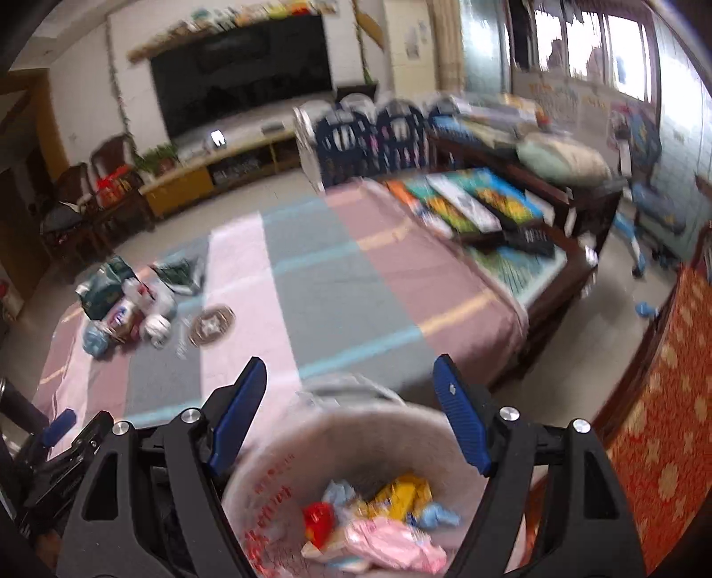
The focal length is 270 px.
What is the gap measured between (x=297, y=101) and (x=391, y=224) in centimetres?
244.2

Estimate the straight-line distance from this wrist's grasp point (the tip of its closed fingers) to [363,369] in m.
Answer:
0.177

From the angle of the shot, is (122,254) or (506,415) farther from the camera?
(122,254)

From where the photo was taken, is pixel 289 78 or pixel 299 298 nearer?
pixel 299 298

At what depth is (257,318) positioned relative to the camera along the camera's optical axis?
376mm

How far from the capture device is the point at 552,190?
444 millimetres

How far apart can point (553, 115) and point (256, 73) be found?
11.099ft

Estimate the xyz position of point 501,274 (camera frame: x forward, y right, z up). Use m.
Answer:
(0.385, 0.233, 0.022)

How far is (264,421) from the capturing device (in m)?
0.262

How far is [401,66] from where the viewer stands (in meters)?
1.918

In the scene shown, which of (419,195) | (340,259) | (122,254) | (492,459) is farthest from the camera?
(122,254)

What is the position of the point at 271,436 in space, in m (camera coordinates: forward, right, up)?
(0.235, -0.080, -0.146)

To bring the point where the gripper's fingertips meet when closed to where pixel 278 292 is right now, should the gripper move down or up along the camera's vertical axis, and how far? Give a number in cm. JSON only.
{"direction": "up", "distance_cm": 3.1}

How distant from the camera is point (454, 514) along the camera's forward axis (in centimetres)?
23.4

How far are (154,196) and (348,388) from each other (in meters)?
2.449

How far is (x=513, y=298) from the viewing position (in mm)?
326

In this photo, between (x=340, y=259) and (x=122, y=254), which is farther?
(x=122, y=254)

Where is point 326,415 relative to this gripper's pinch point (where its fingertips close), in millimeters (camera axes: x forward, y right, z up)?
(120, -27, -88)

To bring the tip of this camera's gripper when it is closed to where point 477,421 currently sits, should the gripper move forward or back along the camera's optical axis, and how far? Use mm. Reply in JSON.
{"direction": "back", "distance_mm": 58}

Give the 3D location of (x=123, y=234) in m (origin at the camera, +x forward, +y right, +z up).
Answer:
(2.039, -2.362, 0.557)

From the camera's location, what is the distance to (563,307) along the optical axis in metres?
0.477

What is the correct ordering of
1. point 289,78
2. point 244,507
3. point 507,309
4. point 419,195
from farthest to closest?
point 289,78, point 419,195, point 507,309, point 244,507

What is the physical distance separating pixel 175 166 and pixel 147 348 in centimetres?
231.1

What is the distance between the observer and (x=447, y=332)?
31.8 cm

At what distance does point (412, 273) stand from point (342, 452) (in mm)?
266

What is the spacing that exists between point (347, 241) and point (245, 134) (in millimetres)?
2427

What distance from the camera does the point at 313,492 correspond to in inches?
11.08
